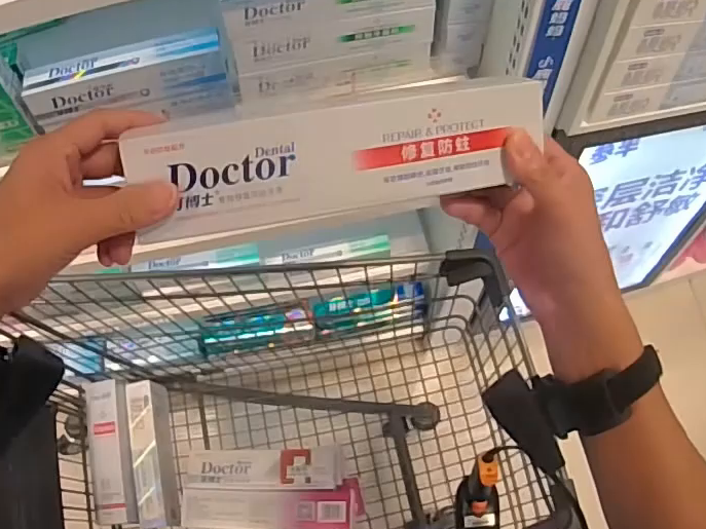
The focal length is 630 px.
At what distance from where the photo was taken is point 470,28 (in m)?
0.688

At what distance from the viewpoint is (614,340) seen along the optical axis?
347 mm

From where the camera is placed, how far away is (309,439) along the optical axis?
924mm

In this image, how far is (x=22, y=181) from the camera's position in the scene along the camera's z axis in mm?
267

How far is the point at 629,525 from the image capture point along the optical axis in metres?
0.355

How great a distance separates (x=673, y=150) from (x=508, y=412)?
0.709m

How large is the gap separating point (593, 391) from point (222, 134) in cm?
25.6

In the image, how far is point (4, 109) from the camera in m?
0.610

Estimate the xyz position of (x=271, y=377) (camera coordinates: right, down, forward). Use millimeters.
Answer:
(-123, 177, 970)

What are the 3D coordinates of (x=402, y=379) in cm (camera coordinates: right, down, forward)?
(7.7, 17.5, 95.4)

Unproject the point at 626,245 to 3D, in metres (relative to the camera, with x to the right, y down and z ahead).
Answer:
(0.545, -0.025, 1.174)

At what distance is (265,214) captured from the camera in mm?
323

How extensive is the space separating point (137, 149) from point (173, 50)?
37.4cm

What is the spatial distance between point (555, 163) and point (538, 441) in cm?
17.3

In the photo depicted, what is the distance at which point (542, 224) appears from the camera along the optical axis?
1.156 feet

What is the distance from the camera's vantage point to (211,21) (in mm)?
611
